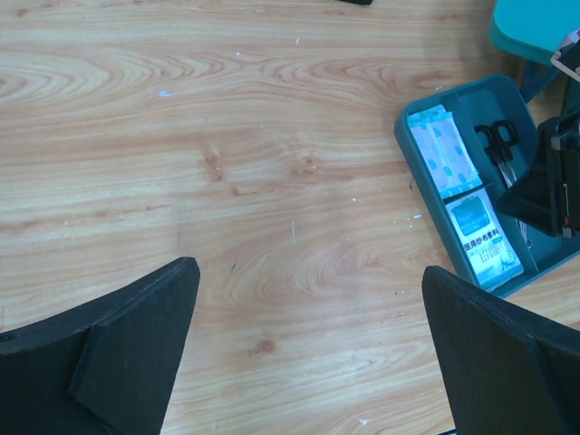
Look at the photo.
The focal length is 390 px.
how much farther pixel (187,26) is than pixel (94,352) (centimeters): 30.1
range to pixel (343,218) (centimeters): 38.2
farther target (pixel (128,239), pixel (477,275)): pixel (477,275)
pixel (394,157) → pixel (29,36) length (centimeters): 35.4
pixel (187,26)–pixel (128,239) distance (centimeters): 21.1
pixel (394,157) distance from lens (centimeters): 40.5
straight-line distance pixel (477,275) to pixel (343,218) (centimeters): 15.2
